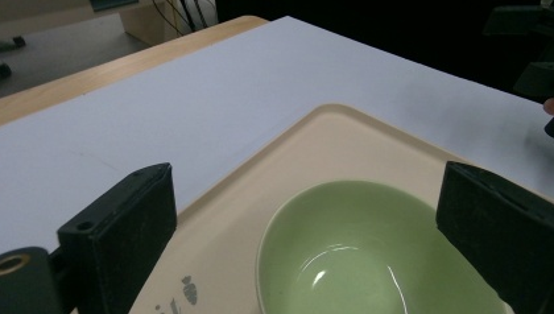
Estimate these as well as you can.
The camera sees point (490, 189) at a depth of 76mm.
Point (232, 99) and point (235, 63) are 88mm apart.
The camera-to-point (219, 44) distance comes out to 455mm.
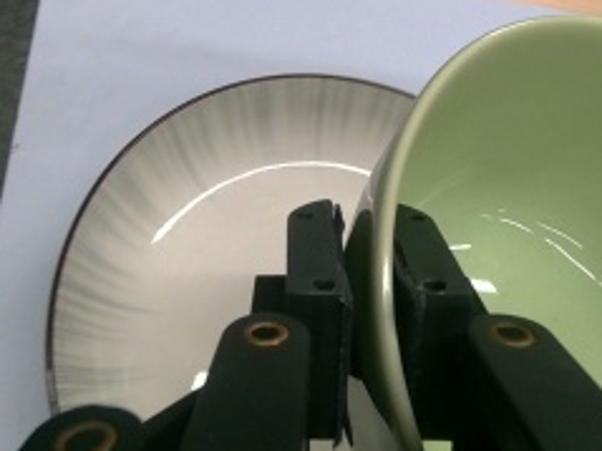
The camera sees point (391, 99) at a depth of 208mm.
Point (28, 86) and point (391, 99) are 136mm apart.
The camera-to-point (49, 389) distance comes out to 133mm.
